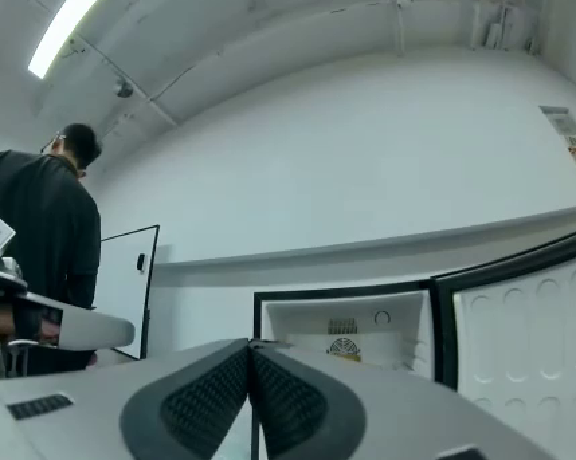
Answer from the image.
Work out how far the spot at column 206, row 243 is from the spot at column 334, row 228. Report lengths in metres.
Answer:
Approx. 0.778m
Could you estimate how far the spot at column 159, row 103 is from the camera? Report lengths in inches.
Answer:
Approx. 66.5in
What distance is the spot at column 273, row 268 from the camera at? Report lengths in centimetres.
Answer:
Approx. 116.0cm
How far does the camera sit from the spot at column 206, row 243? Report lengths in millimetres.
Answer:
Approx. 1207mm
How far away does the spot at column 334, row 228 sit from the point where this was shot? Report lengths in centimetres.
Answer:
Approx. 100.0cm
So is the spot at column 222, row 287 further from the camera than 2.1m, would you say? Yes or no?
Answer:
No
